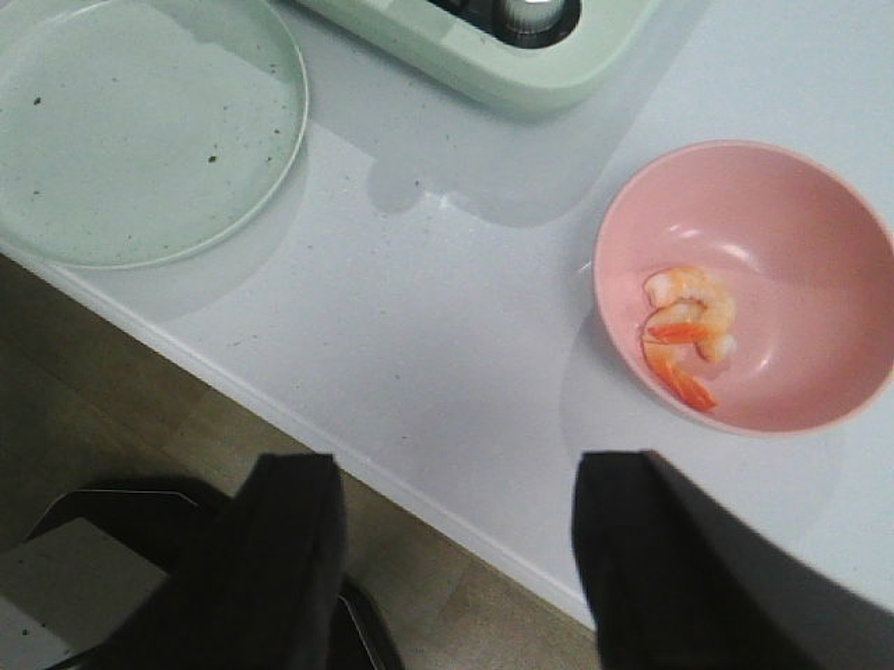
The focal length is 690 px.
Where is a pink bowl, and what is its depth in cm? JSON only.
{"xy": [749, 212], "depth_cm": 33.5}
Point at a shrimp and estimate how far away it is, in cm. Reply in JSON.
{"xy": [662, 356], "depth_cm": 32.7}
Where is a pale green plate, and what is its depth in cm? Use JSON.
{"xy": [154, 115], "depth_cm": 37.1}
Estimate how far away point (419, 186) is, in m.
0.368
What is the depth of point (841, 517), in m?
0.323
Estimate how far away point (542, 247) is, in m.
0.360
